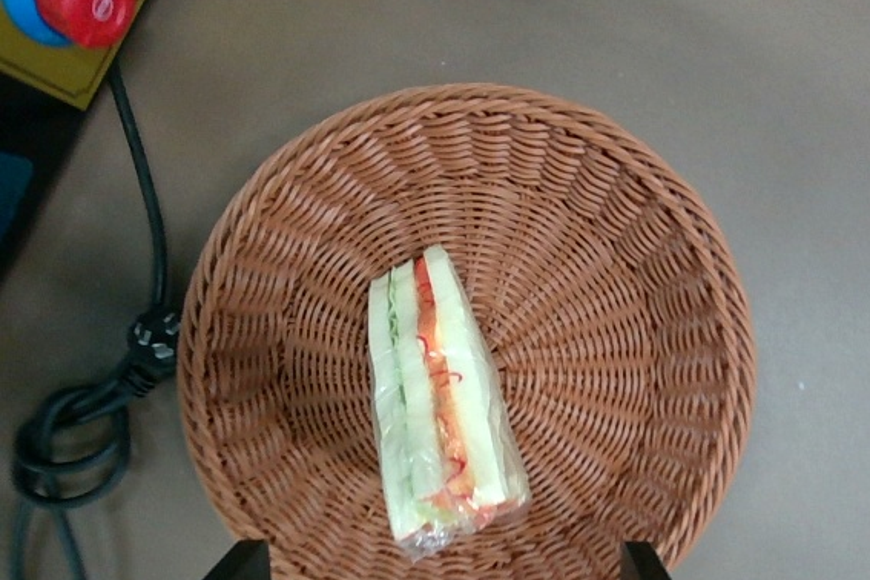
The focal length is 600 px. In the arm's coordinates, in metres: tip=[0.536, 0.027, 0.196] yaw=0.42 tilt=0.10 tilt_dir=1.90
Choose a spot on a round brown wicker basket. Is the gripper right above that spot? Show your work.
Round brown wicker basket: pixel (591, 258)
Spot straight below the gripper: (462, 479)
Error right in the picture ≈ 0.071 m
Error up in the picture ≈ 0.097 m
Picture right, in the arm's axes = (cos(yaw), sin(yaw)) = (cos(0.42), sin(0.42)) = (0.913, 0.408)
Picture up, in the arm's axes = (-sin(yaw), cos(yaw)) = (-0.408, 0.913)
Move = error right · picture right + error up · picture up = 0.071 · (0.913, 0.408) + 0.097 · (-0.408, 0.913) = (0.025, 0.118) m
New position = tip + move = (0.536, 0.027) + (0.025, 0.118) = (0.561, 0.145) m
Distance to move = √(0.025² + 0.118²) = 0.121 m
Lined up (within 0.02 m)? 0.121 ≥ 0.02, so no
